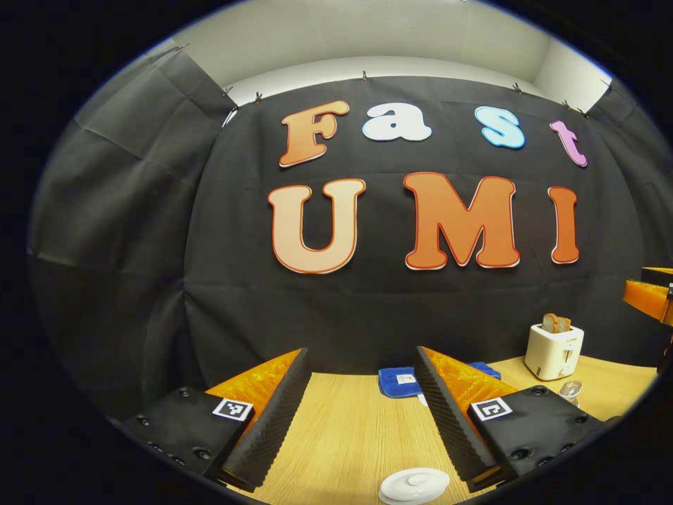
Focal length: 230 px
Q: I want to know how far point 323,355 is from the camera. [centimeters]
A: 66 cm
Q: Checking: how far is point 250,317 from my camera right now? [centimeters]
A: 68 cm
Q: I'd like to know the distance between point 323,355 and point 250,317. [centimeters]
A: 28 cm
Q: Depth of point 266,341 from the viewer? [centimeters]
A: 68 cm
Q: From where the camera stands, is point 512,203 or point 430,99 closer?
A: point 512,203
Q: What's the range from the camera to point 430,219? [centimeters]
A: 58 cm
